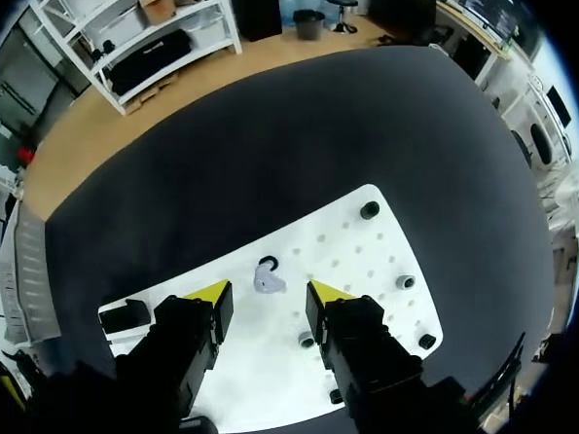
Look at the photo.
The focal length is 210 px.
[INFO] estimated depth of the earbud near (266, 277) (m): 0.11
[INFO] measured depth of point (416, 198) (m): 0.16
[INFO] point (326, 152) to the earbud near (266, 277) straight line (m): 0.11
